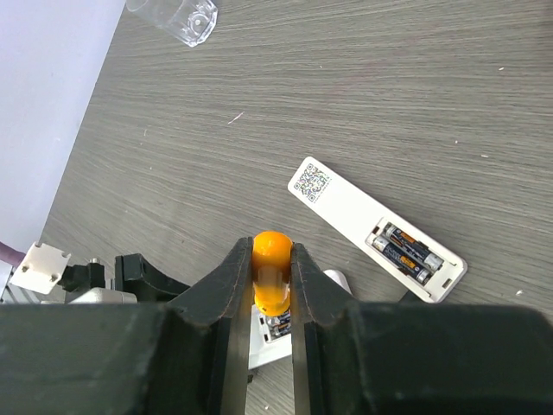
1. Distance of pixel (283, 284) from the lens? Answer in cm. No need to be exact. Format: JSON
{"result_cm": 14}
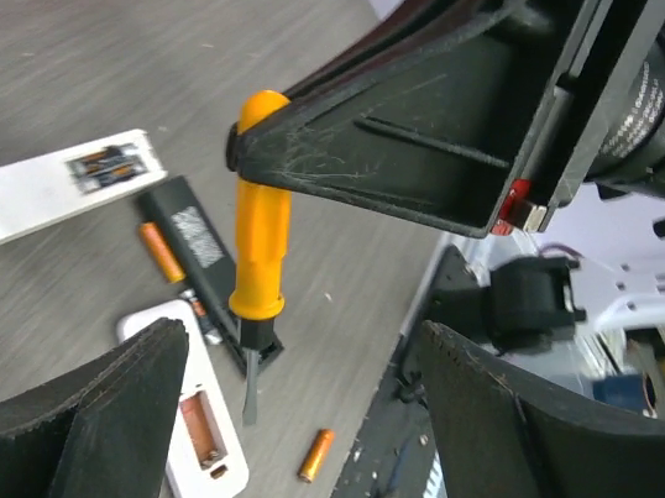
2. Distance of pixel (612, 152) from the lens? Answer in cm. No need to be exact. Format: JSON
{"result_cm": 17}
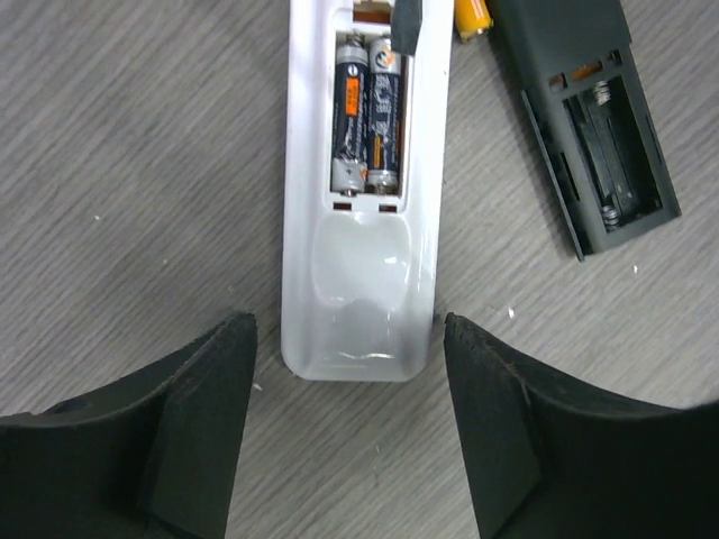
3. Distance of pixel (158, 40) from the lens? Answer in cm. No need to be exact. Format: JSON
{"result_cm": 14}
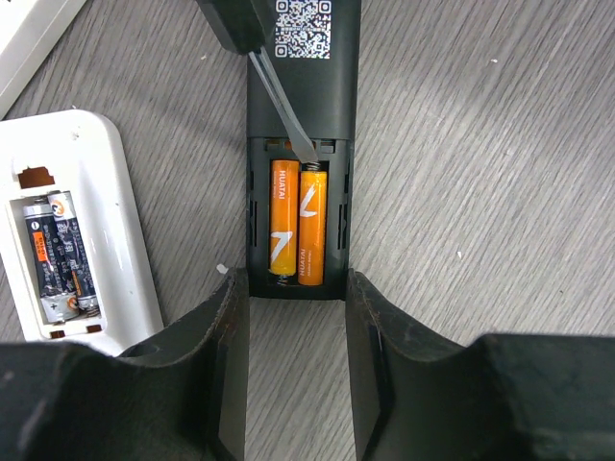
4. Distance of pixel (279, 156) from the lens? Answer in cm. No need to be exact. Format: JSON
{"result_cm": 14}
